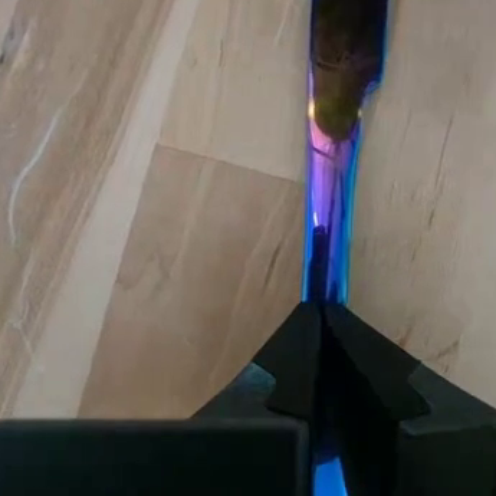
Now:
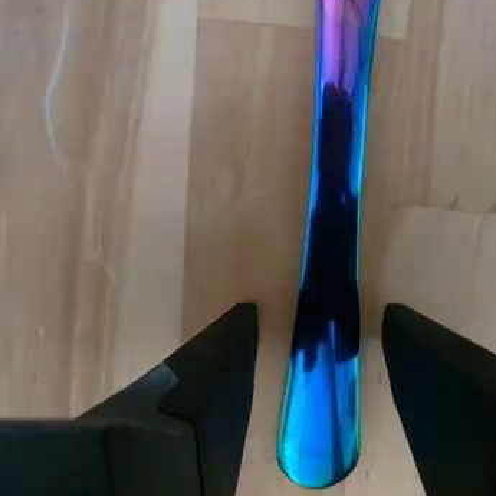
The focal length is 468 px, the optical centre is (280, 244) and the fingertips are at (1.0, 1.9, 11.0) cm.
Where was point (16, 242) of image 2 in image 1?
out of view
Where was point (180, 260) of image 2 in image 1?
[94, 341]
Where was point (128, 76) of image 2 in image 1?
[89, 177]
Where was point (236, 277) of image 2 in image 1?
[141, 366]
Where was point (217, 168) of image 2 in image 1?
[146, 265]
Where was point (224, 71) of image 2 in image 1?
[168, 188]
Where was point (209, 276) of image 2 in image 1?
[117, 361]
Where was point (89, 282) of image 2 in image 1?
[5, 347]
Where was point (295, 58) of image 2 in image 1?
[229, 188]
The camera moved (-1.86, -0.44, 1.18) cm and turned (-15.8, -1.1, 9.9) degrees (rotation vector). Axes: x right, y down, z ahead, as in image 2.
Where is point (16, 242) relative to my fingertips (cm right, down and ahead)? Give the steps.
In image 1: out of view, so can't triangulate
Estimated depth ~ 10.2 cm
Right of the camera = (x - centre x) * depth / focal length = (16 - 280) * 10.2 / 468 = -5.8 cm
Down from the camera = (y - centre y) * depth / focal length = (242 - 244) * 10.2 / 468 = 0.0 cm
From the fingertips = (right, down, depth) - fingertips = (-5.8, 0.0, 10.2) - (1.0, 1.9, 11.0) = (-6.8, -1.9, -0.8) cm
Between the fingers? no
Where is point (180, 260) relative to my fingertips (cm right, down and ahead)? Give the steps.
In image 1: (94, 341)
Lens distortion: small
With the camera's turn undone = (94, 341) rotated by (15.8, 1.1, -9.9) degrees = (117, 240)
Shift in x = 117 - 180 = -63 px
Pixels from centre = 117 - 280 = -163 px
Depth = (focal length * move right - pixels from centre * move ahead) / shift = (468 * (-1.86) - (-163) * 1.18) / (-63) = (-870.48 - (-192.34)) / (-63) = -678.14 / (-63) = 10.8 cm
Right of the camera = (x - centre x) * depth / focal length = (180 - 280) * 10.8 / 468 = -2.3 cm
Down from the camera = (y - centre y) * depth / focal length = (260 - 244) * 10.8 / 468 = 0.4 cm
From the fingertips = (right, down, depth) - fingertips = (-2.3, 0.4, 10.8) - (1.0, 1.9, 11.0) = (-3.3, -1.5, -0.2) cm
Between the fingers? maybe
